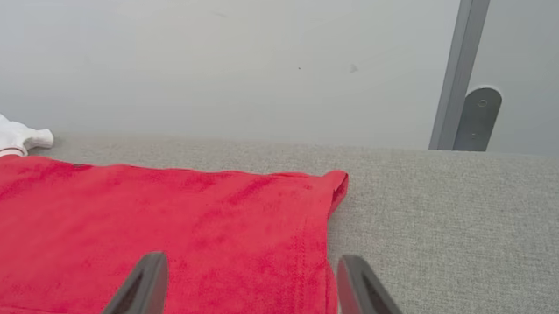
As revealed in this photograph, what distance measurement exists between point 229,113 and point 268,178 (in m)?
0.321

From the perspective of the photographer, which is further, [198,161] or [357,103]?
[357,103]

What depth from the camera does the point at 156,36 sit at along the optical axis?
21.86 inches

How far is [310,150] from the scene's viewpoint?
34.8 centimetres

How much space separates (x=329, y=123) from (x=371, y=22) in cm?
15.1

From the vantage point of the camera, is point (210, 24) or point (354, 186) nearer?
point (354, 186)

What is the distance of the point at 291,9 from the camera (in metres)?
0.499

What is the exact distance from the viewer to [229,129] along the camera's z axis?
2.097 ft

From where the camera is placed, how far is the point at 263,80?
0.571 m

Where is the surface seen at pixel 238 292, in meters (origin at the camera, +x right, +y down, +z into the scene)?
(-0.023, 0.077, 0.240)

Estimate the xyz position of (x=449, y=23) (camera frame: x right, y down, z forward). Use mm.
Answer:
(178, -140, 481)

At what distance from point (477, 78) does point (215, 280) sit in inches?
19.85

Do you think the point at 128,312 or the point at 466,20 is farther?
the point at 466,20

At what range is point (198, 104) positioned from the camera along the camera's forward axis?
620 millimetres

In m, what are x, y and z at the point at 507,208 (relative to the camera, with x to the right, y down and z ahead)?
(0.148, 0.034, 0.291)

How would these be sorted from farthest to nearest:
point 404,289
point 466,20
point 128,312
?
point 466,20 → point 404,289 → point 128,312

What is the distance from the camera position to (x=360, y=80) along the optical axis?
0.548m

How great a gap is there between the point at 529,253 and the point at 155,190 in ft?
0.808

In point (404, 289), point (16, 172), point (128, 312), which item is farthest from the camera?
point (16, 172)

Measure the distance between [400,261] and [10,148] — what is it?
0.342 metres

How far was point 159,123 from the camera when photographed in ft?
2.153

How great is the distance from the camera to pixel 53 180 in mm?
331

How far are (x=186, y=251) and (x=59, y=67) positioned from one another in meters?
0.478
